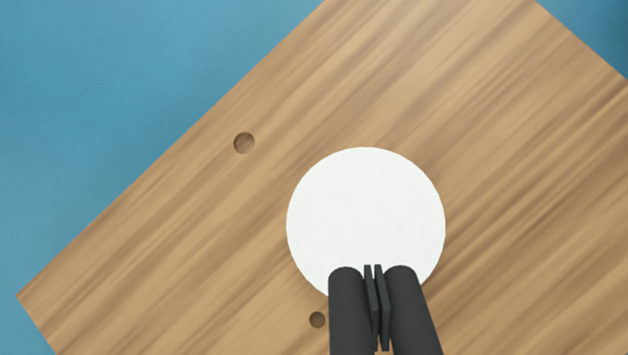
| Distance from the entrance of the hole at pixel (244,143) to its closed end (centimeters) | 0.3 |
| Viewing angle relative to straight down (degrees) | 11 |
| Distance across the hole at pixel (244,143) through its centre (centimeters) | 0.9 |
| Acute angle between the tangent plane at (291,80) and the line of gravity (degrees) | 90 |
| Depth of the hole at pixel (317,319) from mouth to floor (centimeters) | 0.5 |
